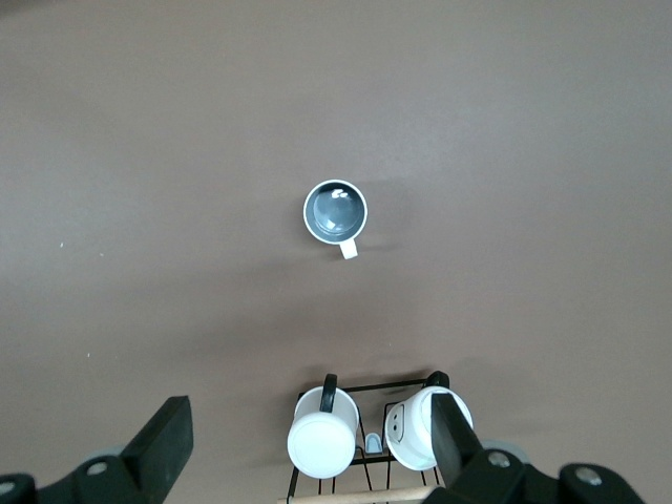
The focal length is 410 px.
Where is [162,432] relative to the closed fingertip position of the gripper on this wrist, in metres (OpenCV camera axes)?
(-0.044, -0.004, -0.039)

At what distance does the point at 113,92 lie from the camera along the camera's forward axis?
23.67 inches

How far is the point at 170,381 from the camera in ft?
2.194

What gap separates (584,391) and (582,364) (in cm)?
4.5

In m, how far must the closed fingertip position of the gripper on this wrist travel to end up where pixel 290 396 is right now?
0.534

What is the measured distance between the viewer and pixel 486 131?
589mm

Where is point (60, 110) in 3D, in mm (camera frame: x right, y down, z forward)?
(-420, -216, 608)

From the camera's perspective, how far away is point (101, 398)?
26.73 inches

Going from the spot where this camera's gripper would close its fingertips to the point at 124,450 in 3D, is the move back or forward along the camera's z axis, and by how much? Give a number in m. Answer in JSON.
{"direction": "back", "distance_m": 0.047}

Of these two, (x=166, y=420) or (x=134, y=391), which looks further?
(x=134, y=391)

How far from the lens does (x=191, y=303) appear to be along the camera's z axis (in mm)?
647

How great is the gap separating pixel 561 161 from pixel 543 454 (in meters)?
0.471

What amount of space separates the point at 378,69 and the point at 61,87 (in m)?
0.473

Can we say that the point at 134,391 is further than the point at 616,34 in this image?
Yes

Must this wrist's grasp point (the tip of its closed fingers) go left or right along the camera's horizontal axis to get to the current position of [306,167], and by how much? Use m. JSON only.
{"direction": "left", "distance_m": 0.038}

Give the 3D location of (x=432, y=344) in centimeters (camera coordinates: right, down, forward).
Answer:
(14.7, 14.4, 64.1)

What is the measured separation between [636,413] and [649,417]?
21 mm

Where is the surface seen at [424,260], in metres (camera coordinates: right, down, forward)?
(0.131, 0.011, 0.622)

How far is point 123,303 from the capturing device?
651 millimetres

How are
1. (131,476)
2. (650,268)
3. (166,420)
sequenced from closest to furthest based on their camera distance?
(131,476) → (166,420) → (650,268)

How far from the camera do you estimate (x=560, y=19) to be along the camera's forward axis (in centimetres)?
56.2

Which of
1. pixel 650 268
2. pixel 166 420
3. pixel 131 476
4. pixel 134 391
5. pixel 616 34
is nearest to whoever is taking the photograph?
pixel 131 476

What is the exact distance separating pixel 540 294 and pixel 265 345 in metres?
0.438

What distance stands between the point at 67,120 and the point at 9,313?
33.2cm

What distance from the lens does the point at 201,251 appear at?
63.4 cm

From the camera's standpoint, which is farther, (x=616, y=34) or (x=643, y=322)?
(x=643, y=322)

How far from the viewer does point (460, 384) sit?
64.9 cm
